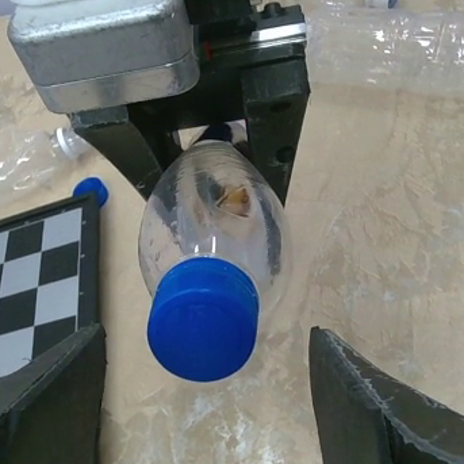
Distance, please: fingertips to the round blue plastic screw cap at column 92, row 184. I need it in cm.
36.1
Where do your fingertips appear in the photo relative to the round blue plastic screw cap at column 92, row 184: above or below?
Below.
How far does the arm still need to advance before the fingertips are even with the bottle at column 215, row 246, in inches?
1.0
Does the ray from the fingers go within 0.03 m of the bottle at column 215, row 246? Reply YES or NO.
YES.
